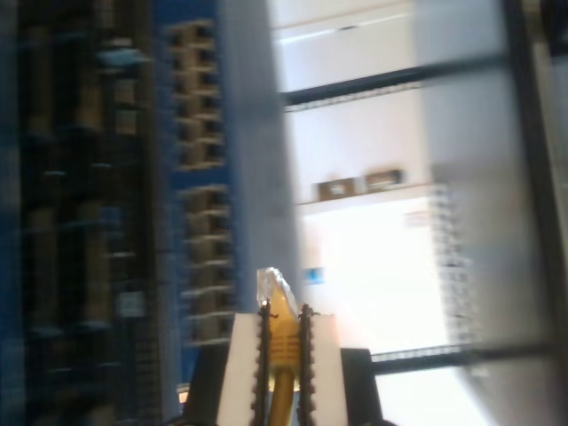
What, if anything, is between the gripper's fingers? A yellow-orange item with a clear, shiny tip is between the fingers.
Find the distance between the spot at column 301, row 148 and the spot located at column 201, row 132. Use a full sentence. In the real scene, the spot at column 301, row 148 and the spot located at column 201, row 132 are separated by 168.9 cm, point to point.
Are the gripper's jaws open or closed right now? Mostly closed
Tell me the distance from the viewpoint to the spot located at column 201, row 132. Use a full sentence. The spot located at column 201, row 132 has a depth from the camera of 30.5 cm.
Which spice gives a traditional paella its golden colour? Saffron
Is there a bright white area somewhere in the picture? Yes, there is a very bright white area on the right side.
